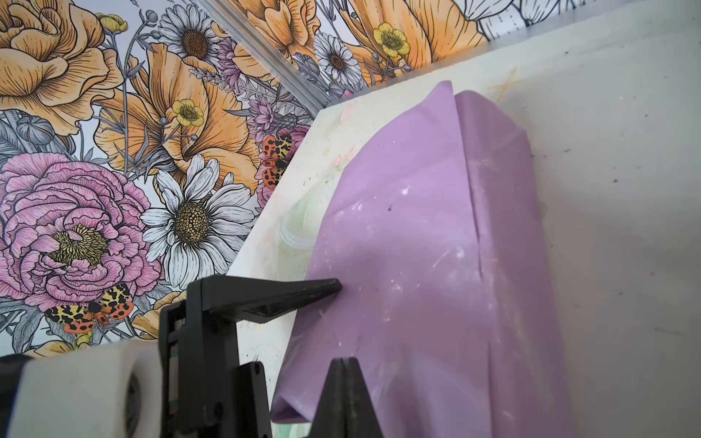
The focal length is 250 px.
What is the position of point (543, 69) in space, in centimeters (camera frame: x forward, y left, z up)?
(21.0, -17.1, 13.1)

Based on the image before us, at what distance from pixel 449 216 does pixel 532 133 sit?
137 millimetres

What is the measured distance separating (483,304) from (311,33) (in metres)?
0.574

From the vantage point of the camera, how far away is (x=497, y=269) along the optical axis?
3.80 inches

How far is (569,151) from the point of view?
0.167m

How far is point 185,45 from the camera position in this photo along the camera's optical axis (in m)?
0.560

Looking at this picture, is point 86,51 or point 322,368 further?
point 86,51

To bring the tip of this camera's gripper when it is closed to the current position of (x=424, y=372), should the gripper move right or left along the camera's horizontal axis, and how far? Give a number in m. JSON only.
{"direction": "right", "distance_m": 0.033}

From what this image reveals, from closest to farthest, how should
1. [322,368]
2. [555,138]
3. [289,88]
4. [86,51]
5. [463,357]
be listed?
[463,357], [322,368], [555,138], [86,51], [289,88]

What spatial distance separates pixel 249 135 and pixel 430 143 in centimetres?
62.9

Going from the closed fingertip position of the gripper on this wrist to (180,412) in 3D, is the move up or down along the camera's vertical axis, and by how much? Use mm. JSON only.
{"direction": "down", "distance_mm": 31}

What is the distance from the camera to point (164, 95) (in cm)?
56.4

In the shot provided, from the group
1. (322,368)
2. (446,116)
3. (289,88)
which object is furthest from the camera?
(289,88)

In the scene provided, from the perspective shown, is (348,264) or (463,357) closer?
(463,357)

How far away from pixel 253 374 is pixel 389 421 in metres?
0.108

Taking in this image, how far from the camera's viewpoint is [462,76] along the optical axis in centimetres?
28.6

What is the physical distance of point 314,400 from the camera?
12.5 centimetres

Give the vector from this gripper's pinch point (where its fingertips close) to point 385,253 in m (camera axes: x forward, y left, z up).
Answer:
(0.051, -0.025, 0.039)

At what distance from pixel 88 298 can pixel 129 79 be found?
19.18 inches

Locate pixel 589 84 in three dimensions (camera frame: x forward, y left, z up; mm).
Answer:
(177, -177, 101)

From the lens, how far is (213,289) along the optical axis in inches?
5.59

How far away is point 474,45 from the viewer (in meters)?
0.320

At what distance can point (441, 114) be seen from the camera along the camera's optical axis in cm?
16.2

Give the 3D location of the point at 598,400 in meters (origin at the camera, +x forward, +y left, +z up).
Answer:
(0.113, -0.118, -0.072)

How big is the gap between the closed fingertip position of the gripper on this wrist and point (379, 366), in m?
0.024

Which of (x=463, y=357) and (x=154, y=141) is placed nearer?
(x=463, y=357)

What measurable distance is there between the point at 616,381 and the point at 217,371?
19.5cm
